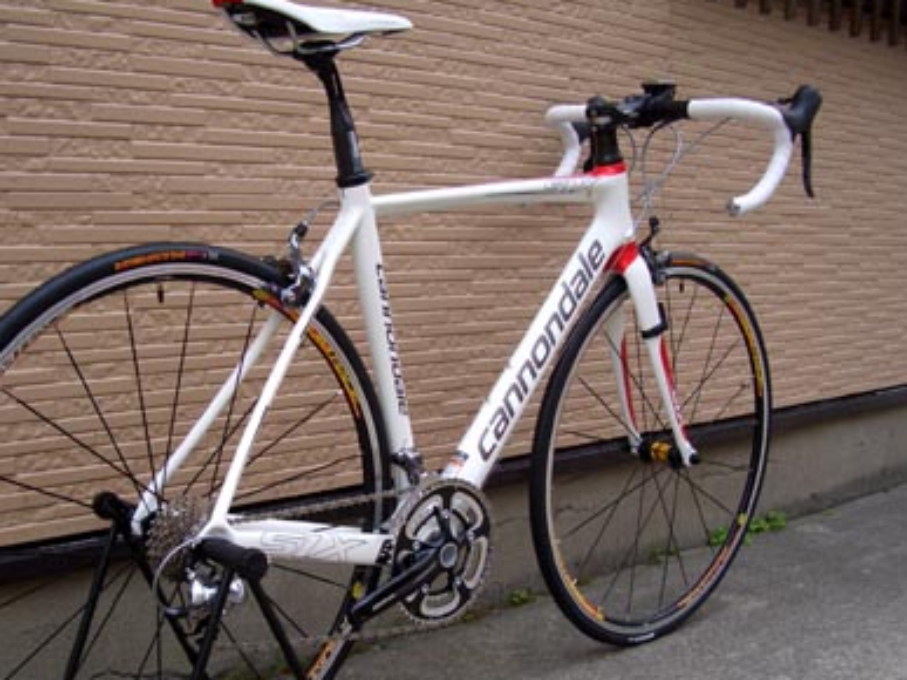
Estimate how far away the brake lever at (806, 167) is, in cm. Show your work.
Edges: (806, 129), (809, 198)
Actual span: about 10.7 cm
Span in the image = sqrt((809 - 806)^2 + (198 - 129)^2) = 69 px
Focal length: about 1180 px
Distance = focal length * actual span / span in the image = 1180 * 10.7 / 69 = 183.0 cm
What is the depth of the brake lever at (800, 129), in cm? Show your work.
Edges: (783, 98), (814, 196)
Actual span: about 15.8 cm
Span in the image = sqrt((814 - 783)^2 + (196 - 98)^2) = 103 px
Distance = focal length * actual span / span in the image = 1180 * 15.8 / 103 = 181.0 cm
